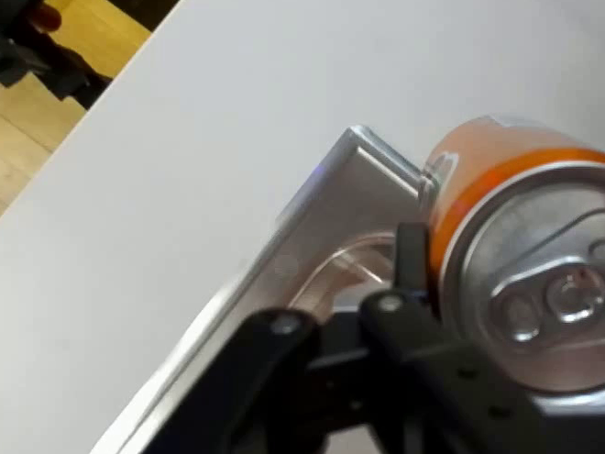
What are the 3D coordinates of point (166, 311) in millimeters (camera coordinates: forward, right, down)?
(378, -70, 44)

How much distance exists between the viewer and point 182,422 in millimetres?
99

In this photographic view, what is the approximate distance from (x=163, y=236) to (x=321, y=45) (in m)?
0.132

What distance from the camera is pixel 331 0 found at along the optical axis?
36.1cm

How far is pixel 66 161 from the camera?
0.371 meters

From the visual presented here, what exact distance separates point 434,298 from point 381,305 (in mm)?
24

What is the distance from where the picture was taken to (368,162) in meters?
0.364

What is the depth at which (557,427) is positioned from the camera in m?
0.081

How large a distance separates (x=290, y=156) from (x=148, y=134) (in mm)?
73

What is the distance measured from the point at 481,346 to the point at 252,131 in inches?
9.76

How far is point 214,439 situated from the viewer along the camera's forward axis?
0.309ft

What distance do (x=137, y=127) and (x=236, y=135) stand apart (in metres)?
0.050

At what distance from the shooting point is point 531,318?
13.9 cm

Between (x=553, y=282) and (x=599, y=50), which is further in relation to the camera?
(x=599, y=50)

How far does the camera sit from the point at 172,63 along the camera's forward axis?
365mm

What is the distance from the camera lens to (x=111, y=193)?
0.372 metres

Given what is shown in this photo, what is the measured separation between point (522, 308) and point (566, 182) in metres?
0.029

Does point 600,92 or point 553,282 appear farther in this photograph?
point 600,92

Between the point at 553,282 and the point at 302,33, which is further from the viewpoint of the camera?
the point at 302,33

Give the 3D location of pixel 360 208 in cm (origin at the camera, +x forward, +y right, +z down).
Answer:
(36.4, 3.2, -1.0)

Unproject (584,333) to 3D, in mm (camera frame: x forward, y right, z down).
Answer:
(138, 60, 23)
